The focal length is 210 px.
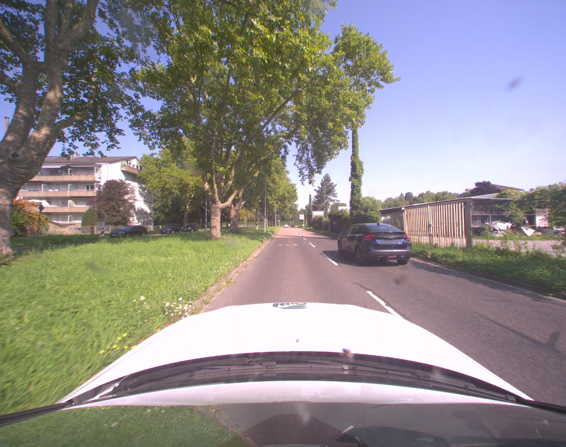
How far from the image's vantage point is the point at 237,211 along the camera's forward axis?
22044 millimetres

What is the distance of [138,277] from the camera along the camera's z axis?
4.59 meters

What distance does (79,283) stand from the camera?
378cm

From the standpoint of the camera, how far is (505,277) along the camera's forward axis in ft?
17.3

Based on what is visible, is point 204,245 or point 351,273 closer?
point 351,273

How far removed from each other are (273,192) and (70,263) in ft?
95.3

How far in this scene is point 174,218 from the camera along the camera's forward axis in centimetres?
6476

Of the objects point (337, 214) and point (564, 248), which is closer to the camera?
point (564, 248)

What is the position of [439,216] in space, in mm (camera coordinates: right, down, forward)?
(6705, -255, 9295)

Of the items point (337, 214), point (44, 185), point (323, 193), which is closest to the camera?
point (337, 214)

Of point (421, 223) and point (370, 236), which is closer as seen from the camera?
point (370, 236)

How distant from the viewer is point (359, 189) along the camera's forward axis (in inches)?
747

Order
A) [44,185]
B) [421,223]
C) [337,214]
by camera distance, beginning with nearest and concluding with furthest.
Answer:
[421,223] → [337,214] → [44,185]

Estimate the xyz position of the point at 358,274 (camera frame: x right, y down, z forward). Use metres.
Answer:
(2.14, 1.53, 6.32)

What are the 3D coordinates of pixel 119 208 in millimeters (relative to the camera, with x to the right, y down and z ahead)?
(-27428, -2275, 34751)

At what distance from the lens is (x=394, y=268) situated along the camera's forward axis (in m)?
7.06

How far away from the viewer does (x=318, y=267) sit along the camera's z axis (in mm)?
7269

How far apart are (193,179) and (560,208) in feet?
138

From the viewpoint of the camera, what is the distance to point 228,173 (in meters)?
12.9

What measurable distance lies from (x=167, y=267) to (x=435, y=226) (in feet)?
34.8

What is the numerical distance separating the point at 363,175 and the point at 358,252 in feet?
43.6

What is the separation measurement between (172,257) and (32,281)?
2.66 meters

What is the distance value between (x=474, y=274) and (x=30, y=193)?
198 feet
